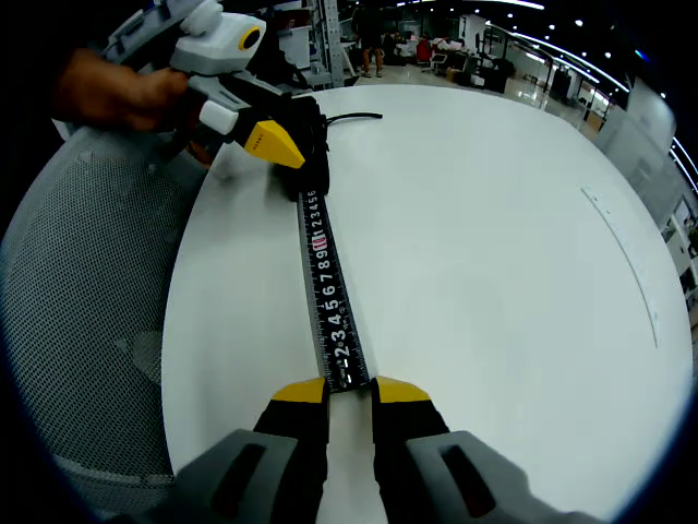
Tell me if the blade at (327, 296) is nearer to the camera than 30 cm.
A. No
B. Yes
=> B
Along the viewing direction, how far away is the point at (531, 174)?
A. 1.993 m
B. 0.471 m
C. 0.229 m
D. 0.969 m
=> C
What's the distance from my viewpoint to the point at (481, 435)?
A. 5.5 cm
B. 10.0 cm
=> B
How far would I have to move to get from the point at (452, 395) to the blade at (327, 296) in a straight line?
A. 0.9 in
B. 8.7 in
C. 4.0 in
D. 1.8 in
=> C
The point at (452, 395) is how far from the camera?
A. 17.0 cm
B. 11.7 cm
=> B
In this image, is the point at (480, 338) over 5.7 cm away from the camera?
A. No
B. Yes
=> B
